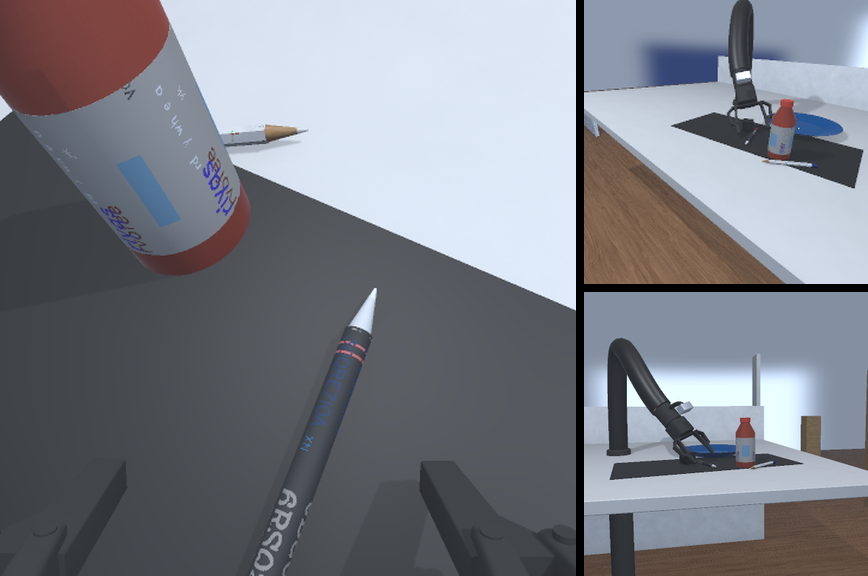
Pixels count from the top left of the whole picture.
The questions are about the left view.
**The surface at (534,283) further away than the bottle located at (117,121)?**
yes

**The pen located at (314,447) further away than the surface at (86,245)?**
no

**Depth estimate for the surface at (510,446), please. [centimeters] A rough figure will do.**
15 centimeters

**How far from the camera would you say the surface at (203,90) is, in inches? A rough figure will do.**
11 inches

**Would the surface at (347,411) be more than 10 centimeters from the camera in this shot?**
yes

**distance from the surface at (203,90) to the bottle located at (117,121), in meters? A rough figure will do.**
0.15 meters

